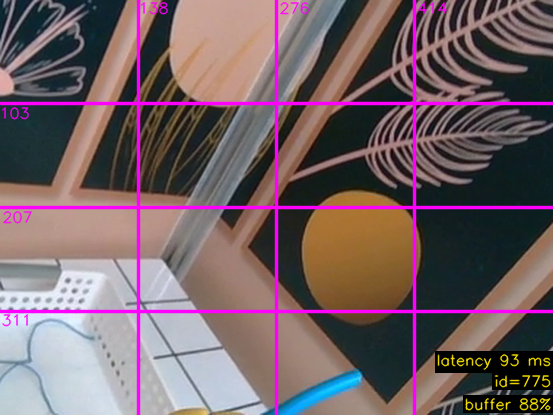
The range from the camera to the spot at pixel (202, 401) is 72.7 cm.
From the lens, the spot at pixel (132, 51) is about 69.2 cm away.
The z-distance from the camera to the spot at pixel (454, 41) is 71.4 cm.
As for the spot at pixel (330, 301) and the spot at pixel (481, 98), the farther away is the spot at pixel (330, 301).
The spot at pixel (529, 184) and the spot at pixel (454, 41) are 18.9 cm apart.
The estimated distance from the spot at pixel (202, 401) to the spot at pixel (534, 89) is 52.7 cm.
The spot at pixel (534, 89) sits 65.7 cm from the camera.
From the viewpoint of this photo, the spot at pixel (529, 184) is 65.7 cm away.
